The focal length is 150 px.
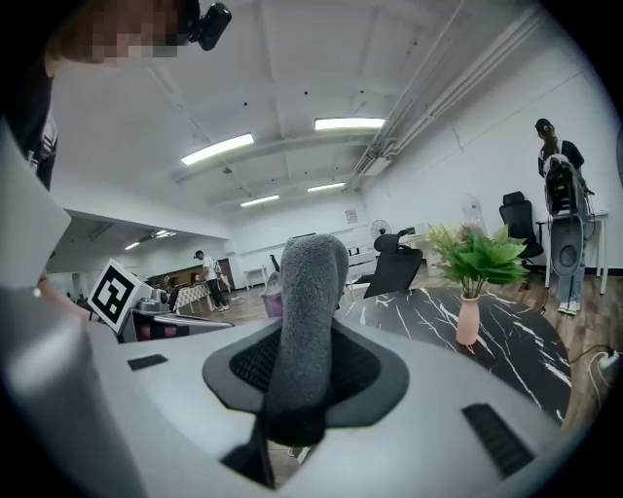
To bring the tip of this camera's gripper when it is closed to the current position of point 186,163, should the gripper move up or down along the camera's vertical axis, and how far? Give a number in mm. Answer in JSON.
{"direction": "up", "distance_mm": 1404}

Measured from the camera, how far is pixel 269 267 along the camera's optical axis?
5394 millimetres

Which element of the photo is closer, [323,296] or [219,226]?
[323,296]

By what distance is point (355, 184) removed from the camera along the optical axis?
5.297 m

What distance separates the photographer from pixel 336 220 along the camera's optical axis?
547.0cm

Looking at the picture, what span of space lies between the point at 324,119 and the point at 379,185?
3.379 m

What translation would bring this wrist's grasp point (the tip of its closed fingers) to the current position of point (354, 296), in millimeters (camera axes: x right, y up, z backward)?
(544, -578, -1651)

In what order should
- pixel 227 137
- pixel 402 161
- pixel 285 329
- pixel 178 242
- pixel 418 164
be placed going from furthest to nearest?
1. pixel 178 242
2. pixel 402 161
3. pixel 418 164
4. pixel 227 137
5. pixel 285 329

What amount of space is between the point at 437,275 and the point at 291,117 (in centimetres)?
418.2

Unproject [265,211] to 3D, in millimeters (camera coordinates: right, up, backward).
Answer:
(-1766, 1308, -5292)

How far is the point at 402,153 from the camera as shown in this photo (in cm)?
301.8

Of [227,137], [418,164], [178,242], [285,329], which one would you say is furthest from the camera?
[178,242]

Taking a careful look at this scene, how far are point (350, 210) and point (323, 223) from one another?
3.920ft

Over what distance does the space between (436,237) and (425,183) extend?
3.462 metres

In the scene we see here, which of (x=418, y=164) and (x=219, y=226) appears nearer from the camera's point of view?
(x=418, y=164)

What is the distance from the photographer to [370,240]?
18.275 feet

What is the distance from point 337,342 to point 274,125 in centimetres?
356.0

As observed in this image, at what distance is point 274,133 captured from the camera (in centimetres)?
266.5

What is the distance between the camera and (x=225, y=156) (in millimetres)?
2657

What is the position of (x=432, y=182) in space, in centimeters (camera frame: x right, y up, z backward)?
(253.9, 135.1, -243.7)

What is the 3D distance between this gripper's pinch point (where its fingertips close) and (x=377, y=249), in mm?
1110

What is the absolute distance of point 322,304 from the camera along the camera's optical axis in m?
0.088

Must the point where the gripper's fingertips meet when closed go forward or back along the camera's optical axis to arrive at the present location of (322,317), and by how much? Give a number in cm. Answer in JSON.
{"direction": "back", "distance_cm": 2.2}

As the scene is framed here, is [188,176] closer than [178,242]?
Yes

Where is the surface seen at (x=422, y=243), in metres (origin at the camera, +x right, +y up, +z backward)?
(2.274, 0.054, -2.600)

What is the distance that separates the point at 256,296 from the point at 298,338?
15.298 ft

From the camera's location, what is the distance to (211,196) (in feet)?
13.280
